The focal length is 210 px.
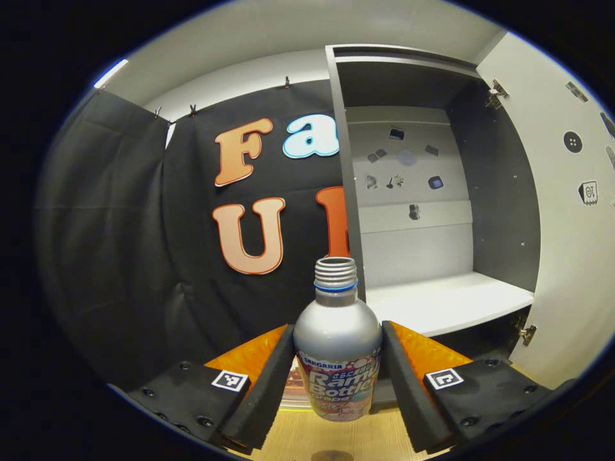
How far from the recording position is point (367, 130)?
1.775 ft

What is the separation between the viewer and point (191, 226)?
0.873 meters

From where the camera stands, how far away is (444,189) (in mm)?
492

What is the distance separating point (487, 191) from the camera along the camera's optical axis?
0.370 meters

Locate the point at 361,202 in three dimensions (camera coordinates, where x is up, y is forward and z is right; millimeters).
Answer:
(88, 545, 148)

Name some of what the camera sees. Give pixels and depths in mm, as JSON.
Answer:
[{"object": "bottle", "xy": [339, 349], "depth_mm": 104}]

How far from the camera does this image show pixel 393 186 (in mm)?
526

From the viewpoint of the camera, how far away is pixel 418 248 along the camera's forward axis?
51.0 centimetres

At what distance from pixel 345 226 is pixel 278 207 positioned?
10.47 inches

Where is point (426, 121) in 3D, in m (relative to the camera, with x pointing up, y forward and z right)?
(0.411, 0.497, 0.369)

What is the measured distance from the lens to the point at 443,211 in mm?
490

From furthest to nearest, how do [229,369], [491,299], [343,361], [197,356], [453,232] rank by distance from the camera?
[197,356], [453,232], [491,299], [343,361], [229,369]

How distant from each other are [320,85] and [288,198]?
0.663 meters

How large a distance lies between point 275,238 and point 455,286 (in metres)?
0.626

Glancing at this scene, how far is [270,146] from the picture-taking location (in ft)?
2.584

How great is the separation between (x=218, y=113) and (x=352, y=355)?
1.192m

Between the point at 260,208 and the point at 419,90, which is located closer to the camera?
the point at 419,90

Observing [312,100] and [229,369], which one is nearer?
[229,369]
